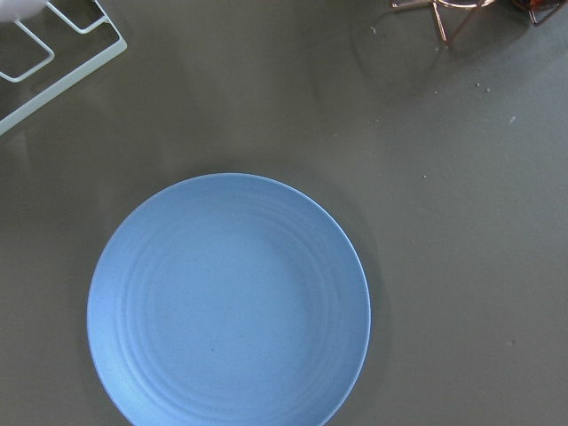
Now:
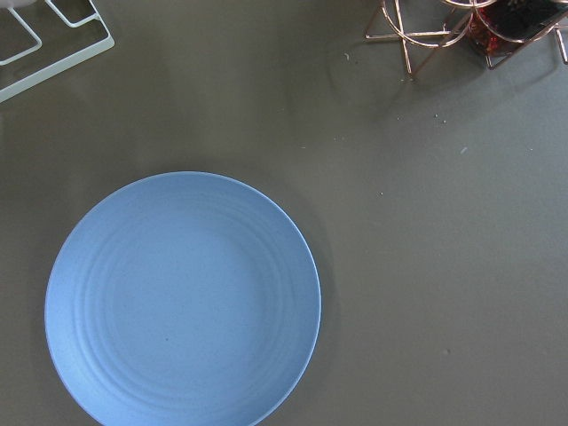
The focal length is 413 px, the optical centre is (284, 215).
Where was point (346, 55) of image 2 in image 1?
[372, 29]
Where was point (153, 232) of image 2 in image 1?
[187, 239]
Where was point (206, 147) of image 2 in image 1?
[232, 145]
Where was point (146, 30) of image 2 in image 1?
[159, 28]
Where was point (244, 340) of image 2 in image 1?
[291, 344]
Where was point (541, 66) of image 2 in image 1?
out of view
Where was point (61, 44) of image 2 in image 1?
[74, 53]
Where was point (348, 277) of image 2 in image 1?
[395, 269]
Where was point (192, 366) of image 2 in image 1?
[240, 375]
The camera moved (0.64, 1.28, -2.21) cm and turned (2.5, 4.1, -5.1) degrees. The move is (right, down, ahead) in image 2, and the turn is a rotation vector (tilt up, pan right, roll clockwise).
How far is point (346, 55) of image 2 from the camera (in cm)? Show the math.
Match in image 1: (372, 29)
Lens distortion: small
Without the rotation = (372, 29) rotated by (-2.5, -4.1, 5.1) degrees = (355, 60)
Parallax in x = 355 - 346 = 9 px, too small to triangulate
Estimated depth ≈ 41.5 cm
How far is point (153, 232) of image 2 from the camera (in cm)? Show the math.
Match in image 1: (187, 239)
Lens distortion: small
Without the rotation = (187, 239) rotated by (-2.5, -4.1, 5.1) degrees = (152, 248)
Parallax in y = 248 - 232 = 16 px
Pixels from centre = 248 - 215 = 33 px
Depth = (focal length × move down - pixels from centre × move ahead) / parallax = (413 × 1.28 - 33 × (-2.21)) / 16 = (528.64 - (-72.93)) / 16 = 601.57 / 16 = 37.6 cm
